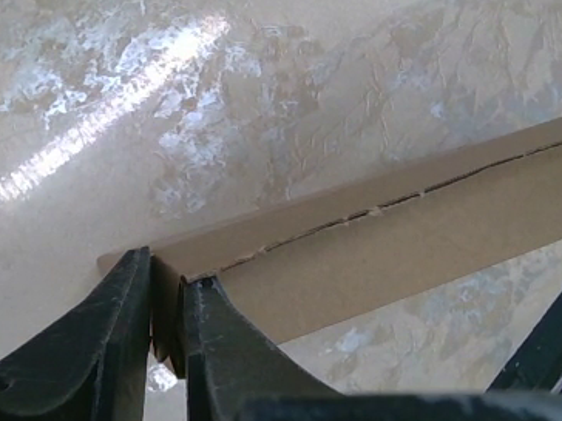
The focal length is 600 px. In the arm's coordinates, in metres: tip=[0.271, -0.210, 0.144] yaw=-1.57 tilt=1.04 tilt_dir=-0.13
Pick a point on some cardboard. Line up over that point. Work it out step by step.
Cardboard: at (304, 264)
Going straight down, the gripper lands at: (166, 264)
Offset right in the image ≈ 0.034 m
Offset up in the image ≈ 0.000 m
Image right, in the arm's axes = (cos(yaw), sin(yaw)) = (cos(-1.57), sin(-1.57)) = (0.001, -1.000)
Image up, in the arm's axes = (-sin(yaw), cos(yaw)) = (1.000, 0.001)
Move = offset right × image right + offset up × image up = 0.034 × (0.001, -1.000) + 0.000 × (1.000, 0.001) = (0.000, -0.034) m
Target = tip + move = (0.271, -0.210) + (0.000, -0.034) = (0.271, -0.244) m
Length of the move = √(0.000² + (-0.034)²) = 0.034 m
Lined up before moving (within 0.02 m)? 0.034 ≥ 0.02, so no
